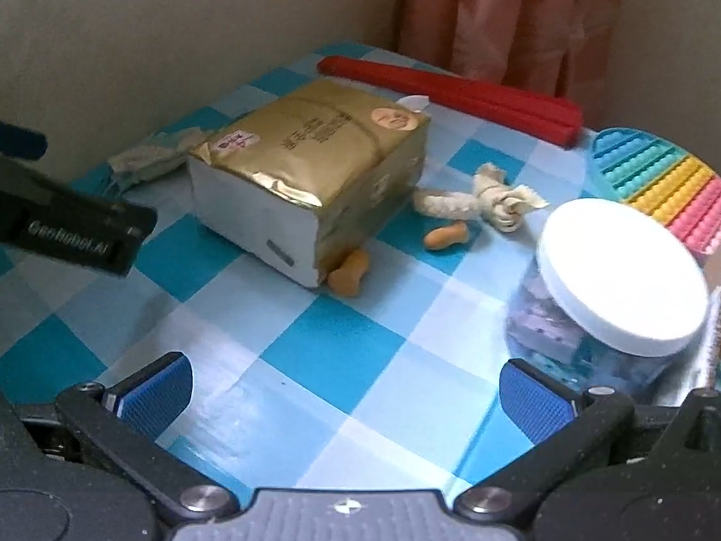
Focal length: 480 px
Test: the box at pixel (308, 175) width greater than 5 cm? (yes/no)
Yes.
